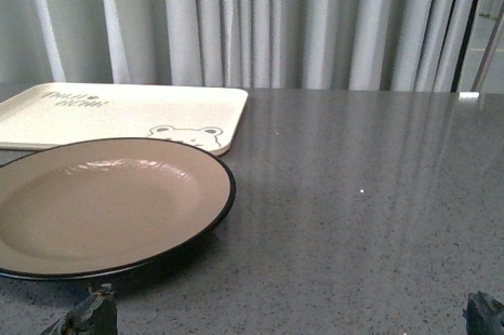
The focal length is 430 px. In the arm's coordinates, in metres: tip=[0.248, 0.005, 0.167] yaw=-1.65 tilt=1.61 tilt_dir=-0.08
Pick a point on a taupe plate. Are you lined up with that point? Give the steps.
Taupe plate: at (91, 208)
Spot straight below the gripper: below the image
Gap right in the image ≈ -0.154 m
Gap up in the image ≈ 0.266 m
Image right, in the arm's axes = (cos(yaw), sin(yaw)) = (cos(-1.65), sin(-1.65)) = (-0.079, -0.997)
Image up, in the arm's axes = (-sin(yaw), cos(yaw)) = (0.997, -0.079)
Move = gap right × image right + gap up × image up = -0.154 × (-0.079, -0.997) + 0.266 × (0.997, -0.079) = (0.277, 0.133) m
New position = tip + move = (0.248, 0.005) + (0.277, 0.133) = (0.525, 0.138) m
Distance to move = √(0.277² + 0.133²) = 0.307 m
Lined up (within 0.02 m)? 0.307 ≥ 0.02, so no
